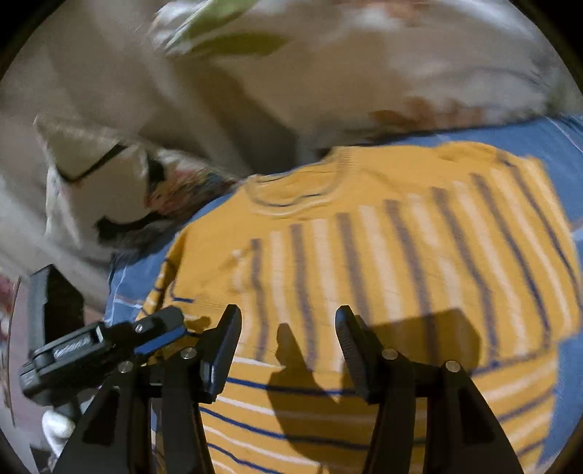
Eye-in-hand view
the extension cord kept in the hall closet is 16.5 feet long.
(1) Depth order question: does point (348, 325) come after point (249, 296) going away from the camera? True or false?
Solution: False
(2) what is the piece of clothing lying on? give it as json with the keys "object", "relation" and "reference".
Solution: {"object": "yellow striped sweater", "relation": "on", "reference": "blue fabric"}
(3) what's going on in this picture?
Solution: a black two-fingered gripper is over a yellow striped sweater laid out near some floral pillows, with a black handheld device with writing on it off to the left.
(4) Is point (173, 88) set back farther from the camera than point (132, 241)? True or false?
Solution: False
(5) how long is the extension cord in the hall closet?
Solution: the extension cord is 16.5 feet long.
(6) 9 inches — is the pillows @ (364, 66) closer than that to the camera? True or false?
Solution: True
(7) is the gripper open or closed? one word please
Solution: open
